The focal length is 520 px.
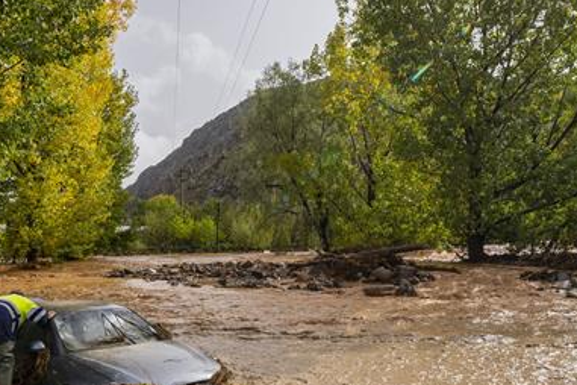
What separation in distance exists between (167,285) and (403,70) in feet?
38.5

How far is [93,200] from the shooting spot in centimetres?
2347

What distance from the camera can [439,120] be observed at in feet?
62.8

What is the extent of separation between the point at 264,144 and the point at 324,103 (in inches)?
294

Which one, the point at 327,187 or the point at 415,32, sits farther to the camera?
the point at 327,187

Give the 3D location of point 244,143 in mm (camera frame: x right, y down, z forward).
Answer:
(-3233, -3380, 38220)

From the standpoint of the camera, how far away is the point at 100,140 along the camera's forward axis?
2564 centimetres

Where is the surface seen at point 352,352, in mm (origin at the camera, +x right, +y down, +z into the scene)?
(1138, 2921, 9309)

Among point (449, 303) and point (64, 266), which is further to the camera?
point (64, 266)

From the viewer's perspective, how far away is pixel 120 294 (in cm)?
1647

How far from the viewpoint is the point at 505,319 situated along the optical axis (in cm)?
1199

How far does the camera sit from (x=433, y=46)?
1877cm

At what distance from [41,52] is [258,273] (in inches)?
466

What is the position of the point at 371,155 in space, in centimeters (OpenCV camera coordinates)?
(415, -174, 2677)

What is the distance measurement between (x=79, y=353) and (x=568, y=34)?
19.1 m

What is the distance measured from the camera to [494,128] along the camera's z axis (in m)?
19.0

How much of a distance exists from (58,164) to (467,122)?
15.7 metres

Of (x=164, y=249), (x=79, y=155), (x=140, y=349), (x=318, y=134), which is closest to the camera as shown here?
(x=140, y=349)

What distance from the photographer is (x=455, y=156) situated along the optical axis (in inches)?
740

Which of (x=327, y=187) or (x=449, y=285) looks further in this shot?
(x=327, y=187)

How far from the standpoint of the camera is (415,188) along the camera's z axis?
2191 centimetres

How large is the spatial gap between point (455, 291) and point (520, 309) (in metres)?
2.55

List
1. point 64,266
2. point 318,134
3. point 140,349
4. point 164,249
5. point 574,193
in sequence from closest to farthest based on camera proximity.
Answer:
point 140,349 → point 574,193 → point 64,266 → point 318,134 → point 164,249
